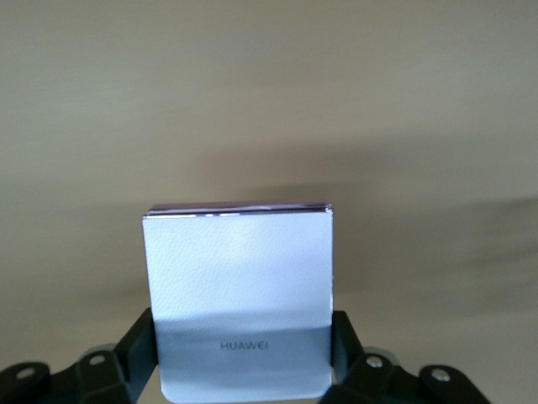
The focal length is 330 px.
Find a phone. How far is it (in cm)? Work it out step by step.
Location: (239, 271)
Edges: (151, 304), (332, 299)
Size in pixels = √((332 - 151)² + (304 - 299)²) = 181 px
Actual size ≈ 7.3 cm
Depth = focal length × actual size / size in pixels = 330 × 7.3 / 181 = 13.3 cm
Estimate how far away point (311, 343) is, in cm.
13.4
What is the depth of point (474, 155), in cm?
24.9
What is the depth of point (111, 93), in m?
0.222
